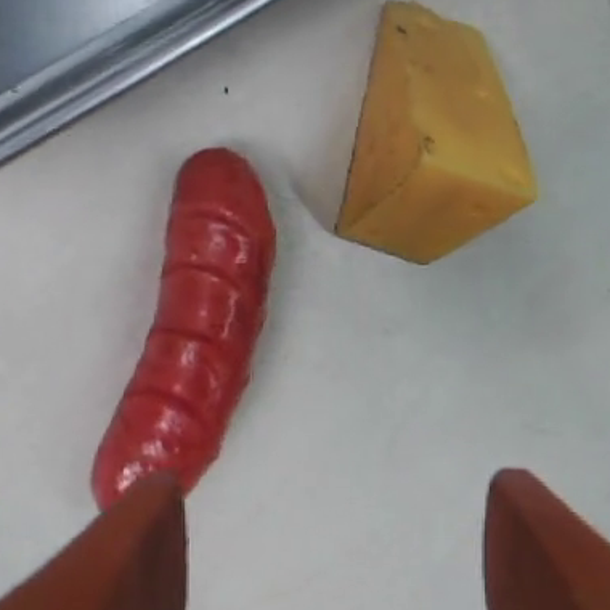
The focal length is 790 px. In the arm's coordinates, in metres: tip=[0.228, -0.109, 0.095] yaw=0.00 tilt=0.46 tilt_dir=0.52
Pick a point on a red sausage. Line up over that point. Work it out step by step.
Red sausage: at (196, 325)
Going straight down, the gripper lands at: (211, 420)
Error right in the image ≈ -0.002 m
Error up in the image ≈ 0.023 m
Image right, in the arm's axes = (cos(yaw), sin(yaw)) = (cos(0.00), sin(0.00)) = (1.000, 0.000)
Image up, in the arm's axes = (-sin(yaw), cos(yaw)) = (0.000, 1.000)
Move = error right × image right + error up × image up = -0.002 × (1.000, 0.000) + 0.023 × (0.000, 1.000) = (-0.002, 0.023) m
New position = tip + move = (0.228, -0.109) + (-0.002, 0.023) = (0.226, -0.086) m
Length of the move = √((-0.002)² + 0.023²) = 0.023 m
Lined up before moving (within 0.02 m)? 0.023 ≥ 0.02, so no
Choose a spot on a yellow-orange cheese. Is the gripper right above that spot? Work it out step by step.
Yellow-orange cheese: at (434, 134)
Going straight down, the gripper lands at: (211, 420)
Error right in the image ≈ 0.054 m
Error up in the image ≈ 0.067 m
Image right, in the arm's axes = (cos(yaw), sin(yaw)) = (cos(0.00), sin(0.00)) = (1.000, 0.000)
Image up, in the arm's axes = (-sin(yaw), cos(yaw)) = (0.000, 1.000)
Move = error right × image right + error up × image up = 0.054 × (1.000, 0.000) + 0.067 × (0.000, 1.000) = (0.054, 0.067) m
New position = tip + move = (0.228, -0.109) + (0.054, 0.067) = (0.282, -0.042) m
Length of the move = √(0.054² + 0.067²) = 0.086 m
Lined up (within 0.02 m)? 0.086 ≥ 0.02, so no
